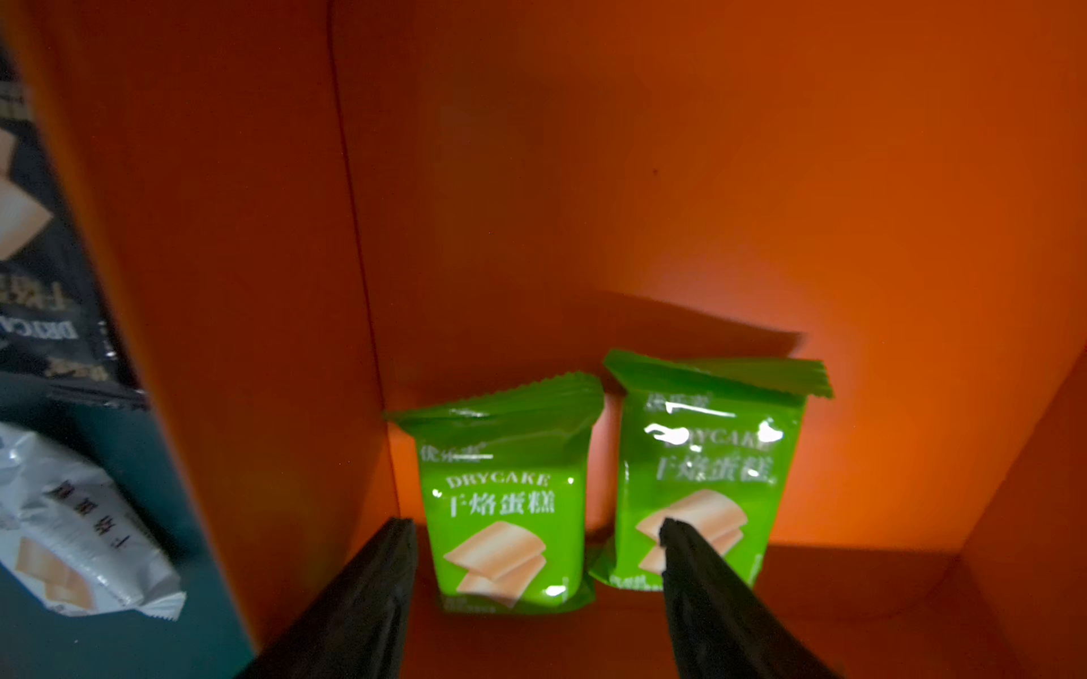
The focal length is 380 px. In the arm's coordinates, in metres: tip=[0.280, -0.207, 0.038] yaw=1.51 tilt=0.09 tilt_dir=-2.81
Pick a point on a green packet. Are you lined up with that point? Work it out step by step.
Green packet: at (504, 446)
Going straight down, the gripper lands at: (541, 522)
Error right in the picture ≈ -0.009 m
Error up in the picture ≈ 0.022 m
Picture right, in the arm's axes = (cos(yaw), sin(yaw)) = (cos(1.51), sin(1.51)) = (0.061, 0.998)
Picture up, in the arm's axes = (-sin(yaw), cos(yaw)) = (-0.998, 0.061)
Move = error right * picture right + error up * picture up = -0.009 * (0.061, 0.998) + 0.022 * (-0.998, 0.061) = (-0.023, -0.008) m
New position = tip + move = (0.280, -0.207) + (-0.023, -0.008) = (0.257, -0.215) m
Distance to move = sqrt((-0.023)^2 + (-0.008)^2) = 0.024 m
Lined up (within 0.02 m)? 0.024 >= 0.02, so no
